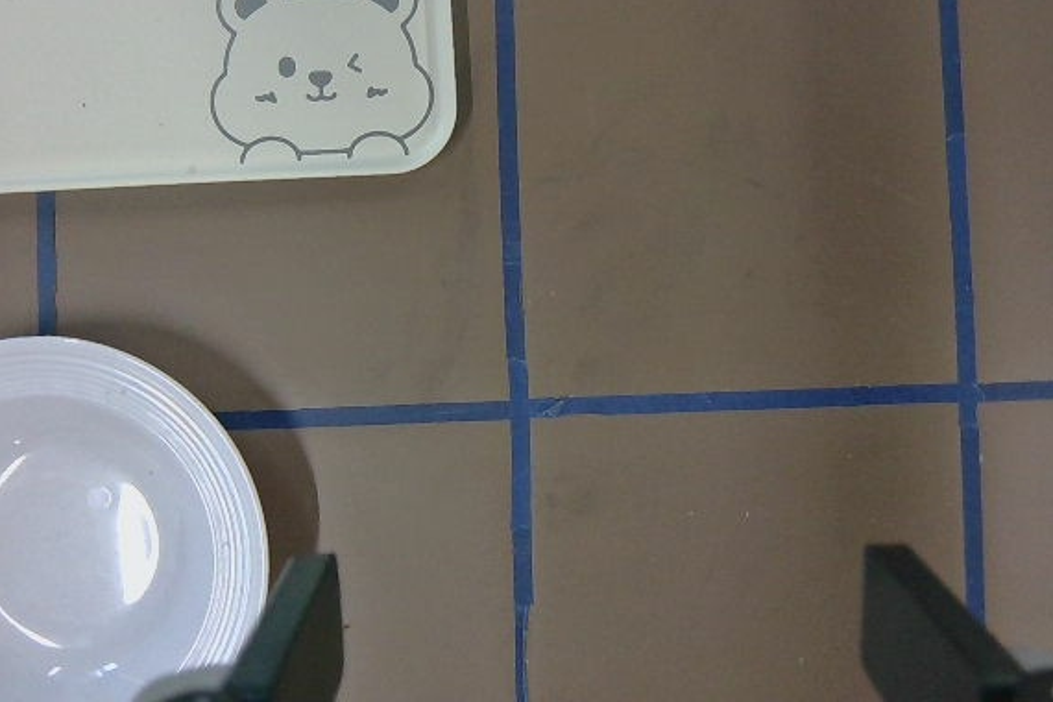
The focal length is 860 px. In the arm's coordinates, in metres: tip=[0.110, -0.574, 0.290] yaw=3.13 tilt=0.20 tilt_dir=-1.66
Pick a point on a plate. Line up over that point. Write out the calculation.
Plate: pixel (104, 558)
Spot straight below the gripper: (550, 415)
Error right in the image ≈ -0.232 m
Error up in the image ≈ -0.069 m
Image right, in the arm's axes = (cos(yaw), sin(yaw)) = (cos(3.13), sin(3.13)) = (-1.000, 0.012)
Image up, in the arm's axes = (-sin(yaw), cos(yaw)) = (-0.012, -1.000)
Move = error right × image right + error up × image up = -0.232 × (-1.000, 0.012) + (-0.069) × (-0.012, -1.000) = (0.233, 0.066) m
Goal = tip + move = (0.110, -0.574) + (0.233, 0.066) = (0.343, -0.508) m
Distance to move = √(0.233² + 0.066²) = 0.242 m
Lined up already (within 0.02 m)? 0.242 ≥ 0.02, so no
